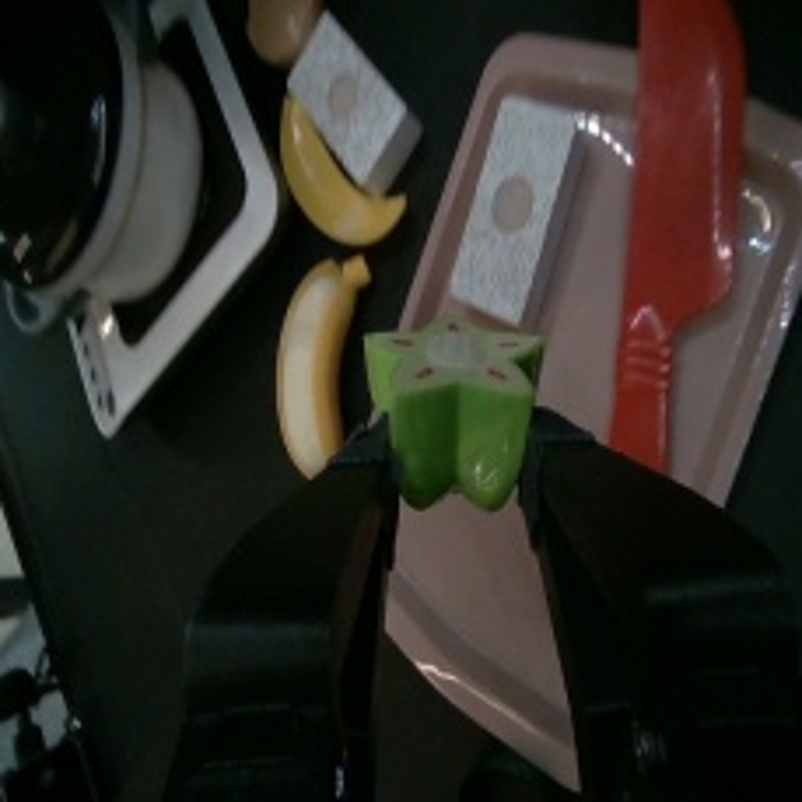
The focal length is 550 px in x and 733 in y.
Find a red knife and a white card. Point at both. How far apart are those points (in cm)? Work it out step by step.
Red knife: pixel (684, 166), depth ≈ 21.7 cm
White card: pixel (516, 208), depth ≈ 23.8 cm
Gap across the image ≈ 6.4 cm
Depth gap = 23.8 − 21.7 = 2.1 cm
Total distance = √(gap across the image² + depth gap²) = √(6.4² + 2.1²) = 6.7 cm
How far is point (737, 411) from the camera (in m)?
0.206
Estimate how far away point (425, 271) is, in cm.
26.6
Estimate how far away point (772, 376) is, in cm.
21.1
